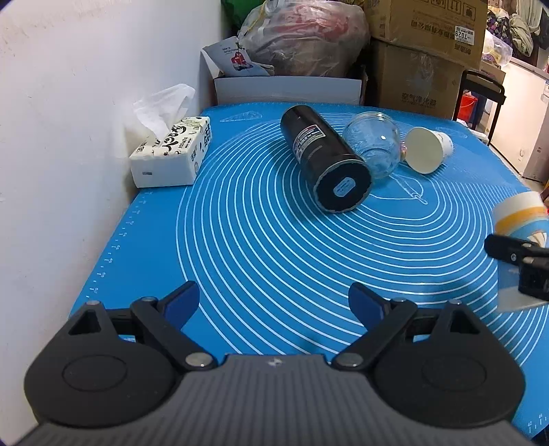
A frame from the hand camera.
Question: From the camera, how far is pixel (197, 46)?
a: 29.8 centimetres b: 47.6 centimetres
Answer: b

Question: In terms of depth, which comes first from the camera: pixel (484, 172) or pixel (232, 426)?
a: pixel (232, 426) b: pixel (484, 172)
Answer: a

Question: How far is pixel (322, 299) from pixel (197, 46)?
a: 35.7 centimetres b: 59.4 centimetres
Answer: b

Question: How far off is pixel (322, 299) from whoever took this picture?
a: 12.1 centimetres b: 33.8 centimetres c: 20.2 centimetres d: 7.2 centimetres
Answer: c

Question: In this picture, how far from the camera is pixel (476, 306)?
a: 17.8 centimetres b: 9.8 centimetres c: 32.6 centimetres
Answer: a

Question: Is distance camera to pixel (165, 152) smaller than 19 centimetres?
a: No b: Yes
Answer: a

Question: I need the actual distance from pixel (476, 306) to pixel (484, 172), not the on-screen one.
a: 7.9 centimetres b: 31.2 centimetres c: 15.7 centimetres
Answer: b

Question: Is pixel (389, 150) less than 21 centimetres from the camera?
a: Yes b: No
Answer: b

